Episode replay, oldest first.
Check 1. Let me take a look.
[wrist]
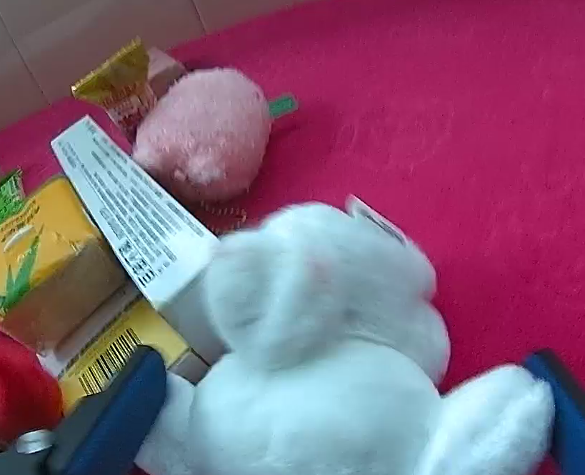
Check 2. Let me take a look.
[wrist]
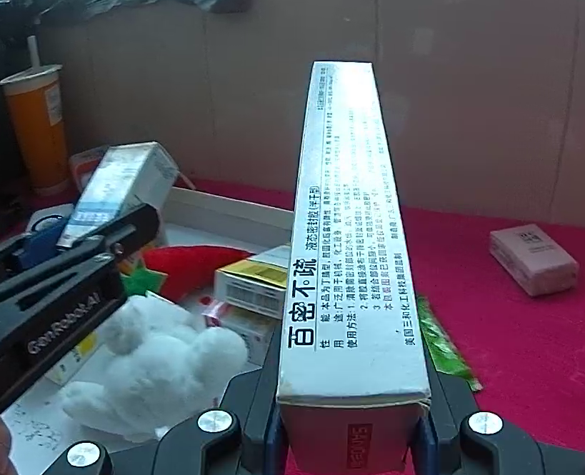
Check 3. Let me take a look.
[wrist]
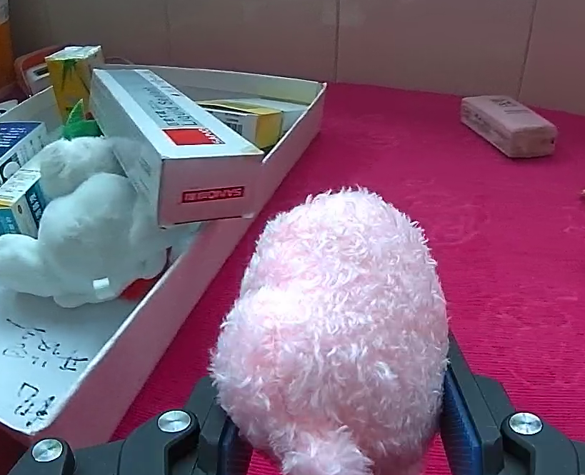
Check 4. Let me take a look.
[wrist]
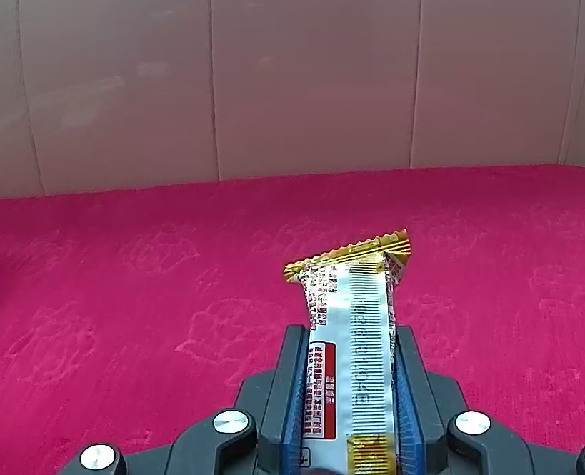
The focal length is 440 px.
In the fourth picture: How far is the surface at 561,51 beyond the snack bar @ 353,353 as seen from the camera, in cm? 28.1 cm behind.
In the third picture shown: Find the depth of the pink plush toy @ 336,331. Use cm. The camera is 7.4 cm from the pink plush toy @ 336,331.
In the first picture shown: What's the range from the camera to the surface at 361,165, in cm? Somewhere near 19.5 cm.
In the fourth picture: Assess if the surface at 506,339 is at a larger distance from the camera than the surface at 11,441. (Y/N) Y
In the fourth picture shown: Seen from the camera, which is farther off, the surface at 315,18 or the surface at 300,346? The surface at 315,18 is deeper.
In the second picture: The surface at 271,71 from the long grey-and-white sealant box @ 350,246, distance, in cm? They're about 38.5 cm apart.
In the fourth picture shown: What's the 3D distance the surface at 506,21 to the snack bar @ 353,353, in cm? Around 40.8 cm.
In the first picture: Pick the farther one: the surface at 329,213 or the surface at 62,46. The farther one is the surface at 62,46.
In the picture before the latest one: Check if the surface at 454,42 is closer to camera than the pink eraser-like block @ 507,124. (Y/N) N
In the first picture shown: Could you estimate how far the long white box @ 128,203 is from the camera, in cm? Looks like 15.7 cm.
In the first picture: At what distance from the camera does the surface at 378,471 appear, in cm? Estimated at 7.5 cm.
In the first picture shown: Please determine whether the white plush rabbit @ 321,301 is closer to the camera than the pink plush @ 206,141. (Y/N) Y
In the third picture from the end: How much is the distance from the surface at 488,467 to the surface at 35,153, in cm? About 58.9 cm.
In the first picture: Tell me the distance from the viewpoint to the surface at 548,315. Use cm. I'd estimate 12.3 cm.
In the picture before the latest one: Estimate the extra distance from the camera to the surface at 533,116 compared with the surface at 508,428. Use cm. I'd say 22.9 cm.
